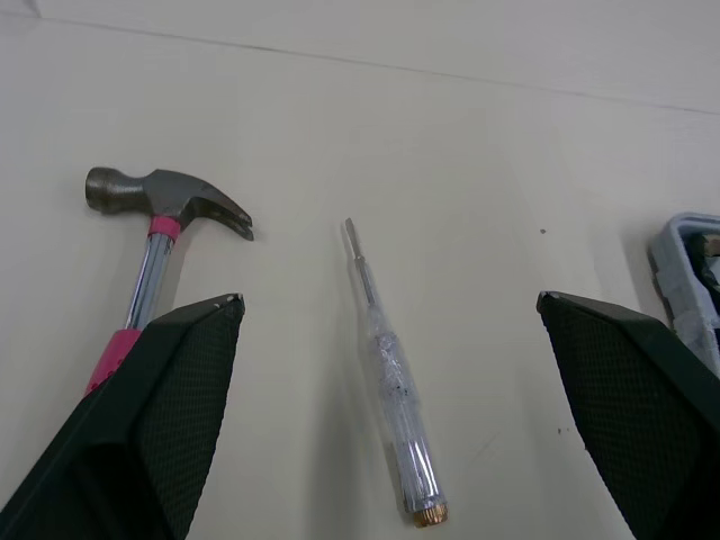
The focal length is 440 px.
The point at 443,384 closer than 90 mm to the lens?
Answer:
Nope.
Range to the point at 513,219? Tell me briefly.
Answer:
Estimated at 221 mm.
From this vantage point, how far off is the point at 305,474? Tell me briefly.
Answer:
About 157 mm from the camera.
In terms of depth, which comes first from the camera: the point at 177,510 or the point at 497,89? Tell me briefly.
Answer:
The point at 177,510.
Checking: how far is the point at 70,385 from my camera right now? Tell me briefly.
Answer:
159 mm from the camera.
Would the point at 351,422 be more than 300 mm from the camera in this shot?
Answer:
Nope.
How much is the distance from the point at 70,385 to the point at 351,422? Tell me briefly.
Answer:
Estimated: 104 mm.
